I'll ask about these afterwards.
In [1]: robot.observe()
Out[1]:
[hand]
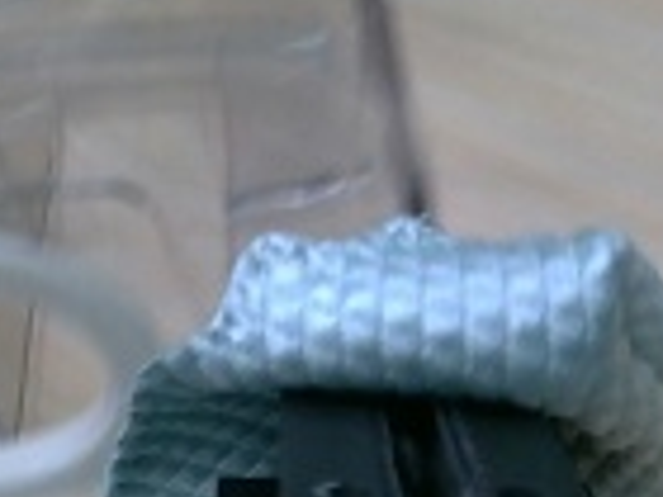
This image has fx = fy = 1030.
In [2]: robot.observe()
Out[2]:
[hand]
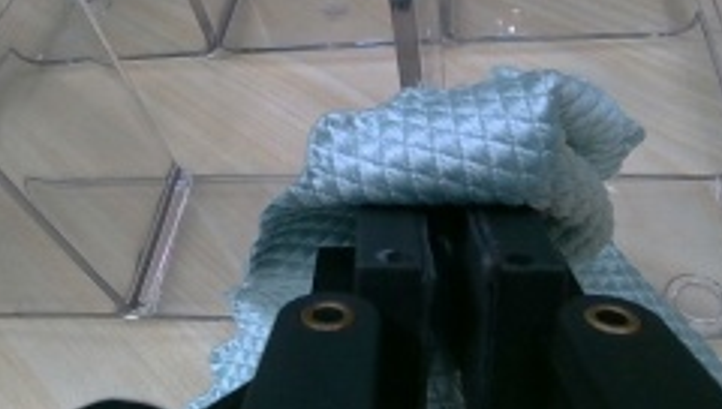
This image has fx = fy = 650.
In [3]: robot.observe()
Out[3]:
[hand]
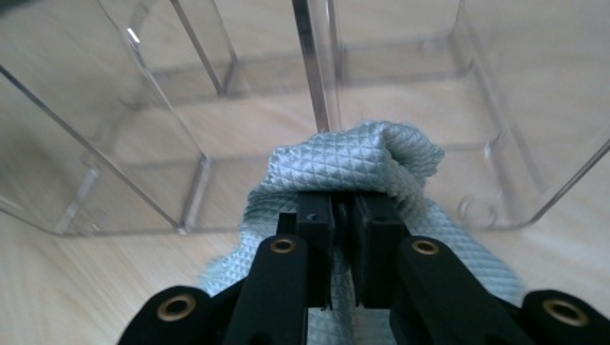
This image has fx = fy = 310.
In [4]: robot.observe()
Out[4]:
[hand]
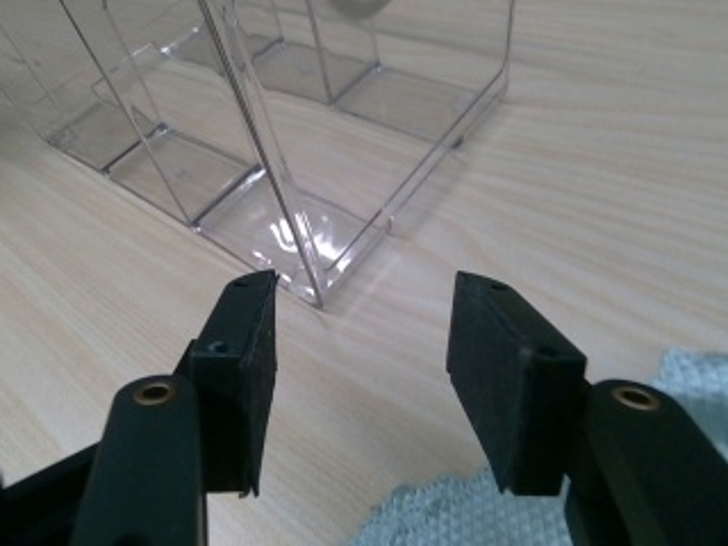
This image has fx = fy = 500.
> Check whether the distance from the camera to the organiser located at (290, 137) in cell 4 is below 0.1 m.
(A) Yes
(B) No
B
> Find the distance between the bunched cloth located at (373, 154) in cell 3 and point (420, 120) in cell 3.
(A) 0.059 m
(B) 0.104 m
B
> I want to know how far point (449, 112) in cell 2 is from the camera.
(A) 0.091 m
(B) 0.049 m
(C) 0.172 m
A
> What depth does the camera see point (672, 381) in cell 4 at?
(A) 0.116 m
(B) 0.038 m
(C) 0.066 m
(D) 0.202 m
A
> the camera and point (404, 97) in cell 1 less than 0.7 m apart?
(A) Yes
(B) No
A
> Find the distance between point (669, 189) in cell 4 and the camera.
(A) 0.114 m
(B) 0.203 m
B
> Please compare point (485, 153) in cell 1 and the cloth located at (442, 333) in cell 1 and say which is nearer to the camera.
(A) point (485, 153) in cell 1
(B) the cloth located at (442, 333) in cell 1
B
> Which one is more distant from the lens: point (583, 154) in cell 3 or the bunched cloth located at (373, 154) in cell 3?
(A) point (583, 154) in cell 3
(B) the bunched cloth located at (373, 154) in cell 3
A
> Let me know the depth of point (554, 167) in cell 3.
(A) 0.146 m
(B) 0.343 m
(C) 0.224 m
A
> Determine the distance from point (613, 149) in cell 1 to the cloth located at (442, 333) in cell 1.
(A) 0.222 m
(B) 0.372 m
A
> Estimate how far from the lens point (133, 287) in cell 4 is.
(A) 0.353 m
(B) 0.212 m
B
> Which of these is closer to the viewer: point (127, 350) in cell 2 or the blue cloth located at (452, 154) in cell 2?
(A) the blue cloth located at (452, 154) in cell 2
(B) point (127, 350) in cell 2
A
